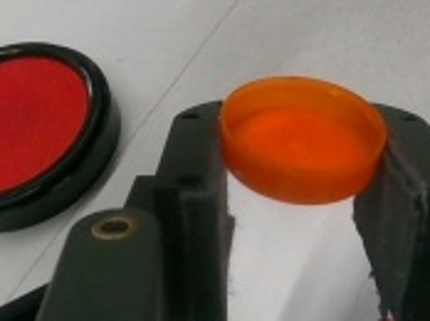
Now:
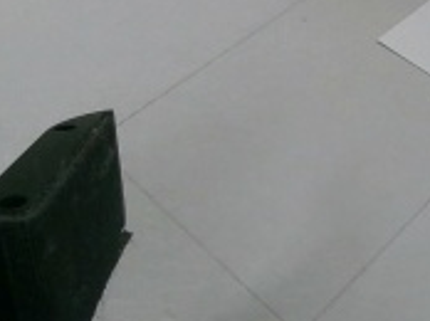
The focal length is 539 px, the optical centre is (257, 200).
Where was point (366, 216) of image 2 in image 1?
out of view
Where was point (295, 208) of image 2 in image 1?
out of view
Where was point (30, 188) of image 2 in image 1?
on the gripper
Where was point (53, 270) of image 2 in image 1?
on the gripper
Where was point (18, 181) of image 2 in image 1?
on the gripper
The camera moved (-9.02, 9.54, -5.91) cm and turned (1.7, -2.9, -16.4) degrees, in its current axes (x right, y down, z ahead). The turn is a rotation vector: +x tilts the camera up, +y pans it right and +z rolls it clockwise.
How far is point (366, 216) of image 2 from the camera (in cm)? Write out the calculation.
Match in image 1: out of view, so can't triangulate
Estimated depth ≈ 16.1 cm
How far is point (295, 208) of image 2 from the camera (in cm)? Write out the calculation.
Match in image 1: out of view, so can't triangulate
Estimated depth ≈ 16.3 cm
